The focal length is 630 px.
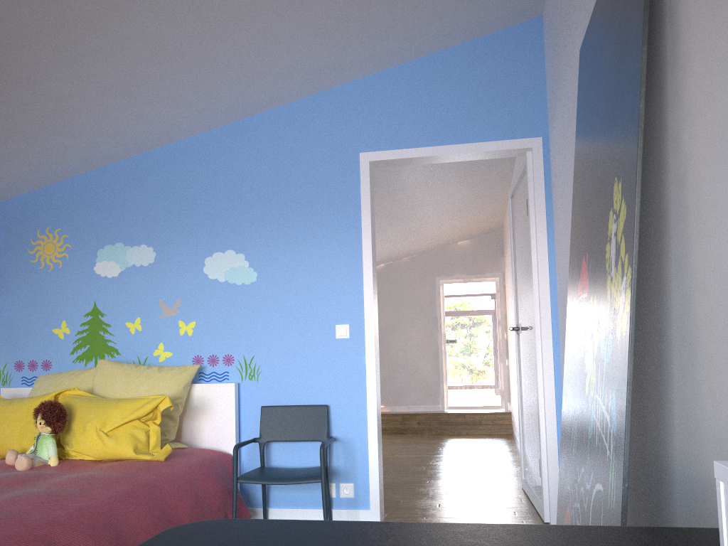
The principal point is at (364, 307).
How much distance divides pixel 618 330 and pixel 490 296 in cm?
875

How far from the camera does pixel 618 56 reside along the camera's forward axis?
1508 millimetres

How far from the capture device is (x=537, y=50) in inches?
139

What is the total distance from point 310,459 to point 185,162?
1.96m

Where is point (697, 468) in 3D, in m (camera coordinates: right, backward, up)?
(0.68, -1.28, -0.33)

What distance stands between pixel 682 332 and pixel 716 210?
0.32 m

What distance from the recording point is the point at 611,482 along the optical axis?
133 cm

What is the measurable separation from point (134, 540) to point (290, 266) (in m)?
1.78

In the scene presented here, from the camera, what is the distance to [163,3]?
8.61 feet

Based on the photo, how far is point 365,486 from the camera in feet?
11.7

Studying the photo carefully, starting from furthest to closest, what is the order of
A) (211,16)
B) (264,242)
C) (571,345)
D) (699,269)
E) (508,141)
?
(264,242) → (508,141) → (211,16) → (571,345) → (699,269)

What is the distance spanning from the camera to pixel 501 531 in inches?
28.7

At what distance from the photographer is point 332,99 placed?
12.3 feet

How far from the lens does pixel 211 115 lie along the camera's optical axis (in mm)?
3698

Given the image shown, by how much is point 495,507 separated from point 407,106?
8.02 feet

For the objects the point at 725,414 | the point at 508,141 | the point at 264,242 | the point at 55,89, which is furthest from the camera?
the point at 264,242

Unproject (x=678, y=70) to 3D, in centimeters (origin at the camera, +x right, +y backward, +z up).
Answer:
(64, -129, 49)

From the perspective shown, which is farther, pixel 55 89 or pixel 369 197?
pixel 369 197

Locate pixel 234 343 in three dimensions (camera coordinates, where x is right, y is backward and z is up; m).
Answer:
(-0.77, -3.76, -0.21)

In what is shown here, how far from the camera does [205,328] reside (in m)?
3.80

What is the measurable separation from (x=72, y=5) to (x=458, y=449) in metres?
6.54

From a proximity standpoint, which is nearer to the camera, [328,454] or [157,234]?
[328,454]

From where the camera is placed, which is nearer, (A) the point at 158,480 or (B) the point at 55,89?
(A) the point at 158,480
